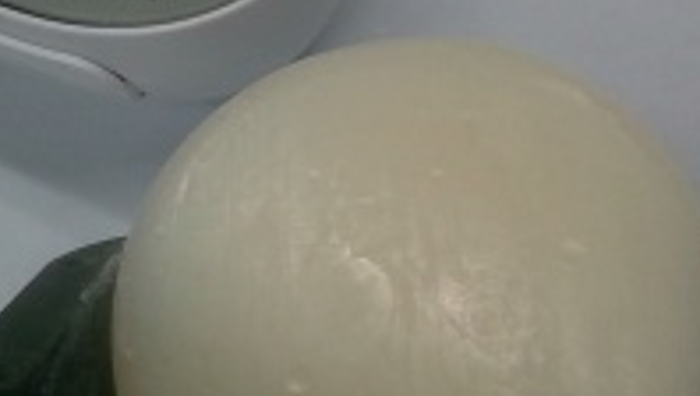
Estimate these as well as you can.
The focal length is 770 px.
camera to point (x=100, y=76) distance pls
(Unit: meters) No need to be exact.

0.15

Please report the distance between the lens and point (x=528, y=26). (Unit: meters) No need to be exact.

0.18

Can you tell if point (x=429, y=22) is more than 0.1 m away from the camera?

yes

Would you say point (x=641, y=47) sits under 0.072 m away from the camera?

no

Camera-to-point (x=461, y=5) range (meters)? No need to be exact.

0.18

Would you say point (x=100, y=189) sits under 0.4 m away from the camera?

yes

